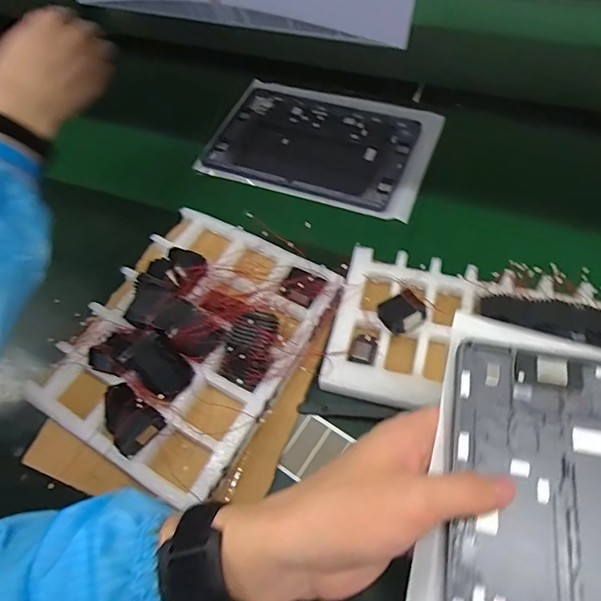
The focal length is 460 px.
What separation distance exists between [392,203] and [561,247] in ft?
0.630

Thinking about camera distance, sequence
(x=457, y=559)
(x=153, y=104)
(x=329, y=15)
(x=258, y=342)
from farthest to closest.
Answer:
(x=153, y=104) > (x=329, y=15) > (x=258, y=342) > (x=457, y=559)

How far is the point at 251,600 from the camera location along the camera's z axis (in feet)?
0.733

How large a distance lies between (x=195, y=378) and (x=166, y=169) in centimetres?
46.7

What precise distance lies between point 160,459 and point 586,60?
29.81 inches

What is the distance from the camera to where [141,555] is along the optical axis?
235mm

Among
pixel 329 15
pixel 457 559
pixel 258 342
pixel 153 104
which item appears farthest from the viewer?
pixel 153 104

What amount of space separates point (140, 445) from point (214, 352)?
98 millimetres

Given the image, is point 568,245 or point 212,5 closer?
point 568,245

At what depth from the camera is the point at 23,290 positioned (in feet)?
1.168

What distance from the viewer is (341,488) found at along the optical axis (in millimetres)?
221

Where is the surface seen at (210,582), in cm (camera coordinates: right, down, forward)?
(-4.3, 13.3, 21.9)

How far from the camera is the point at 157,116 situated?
707 mm

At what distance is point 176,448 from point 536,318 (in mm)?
336

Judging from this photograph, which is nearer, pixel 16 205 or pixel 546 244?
pixel 16 205

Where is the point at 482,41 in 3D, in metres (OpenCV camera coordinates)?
(0.271, -0.387, 0.690)

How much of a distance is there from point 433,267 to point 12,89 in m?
0.410

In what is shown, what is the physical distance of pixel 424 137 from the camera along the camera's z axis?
0.608 metres

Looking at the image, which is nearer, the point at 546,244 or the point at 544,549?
the point at 544,549

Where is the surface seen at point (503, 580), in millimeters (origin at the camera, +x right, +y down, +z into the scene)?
(101, 138, 229)

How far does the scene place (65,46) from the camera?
1.386ft

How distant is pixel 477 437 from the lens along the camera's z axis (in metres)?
0.262

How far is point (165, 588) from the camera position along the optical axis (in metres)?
0.224
